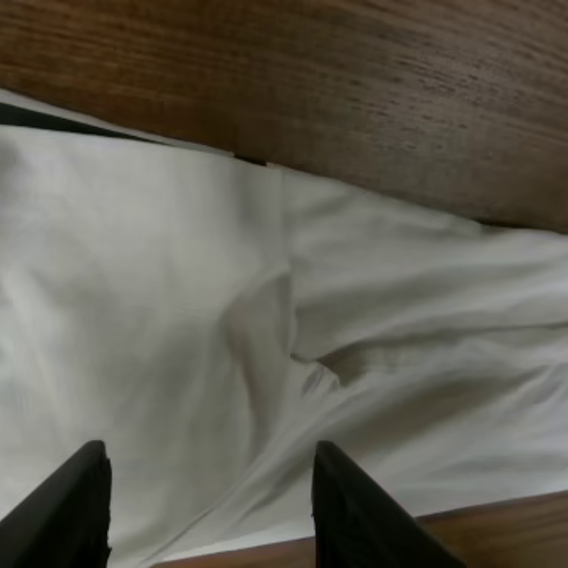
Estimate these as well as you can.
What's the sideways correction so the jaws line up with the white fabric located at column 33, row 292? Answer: Left 2.0 in.
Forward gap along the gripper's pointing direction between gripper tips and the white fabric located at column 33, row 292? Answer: Approximately 2.3 in.
